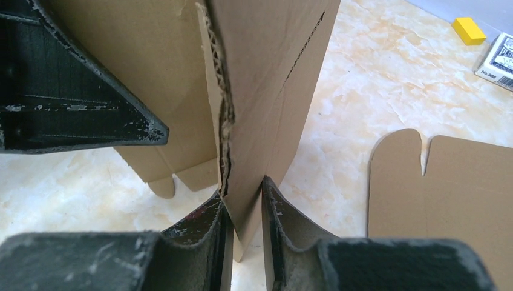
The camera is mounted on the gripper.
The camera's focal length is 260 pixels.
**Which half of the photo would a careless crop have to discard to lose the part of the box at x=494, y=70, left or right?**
Right.

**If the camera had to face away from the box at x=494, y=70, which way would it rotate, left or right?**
Left.

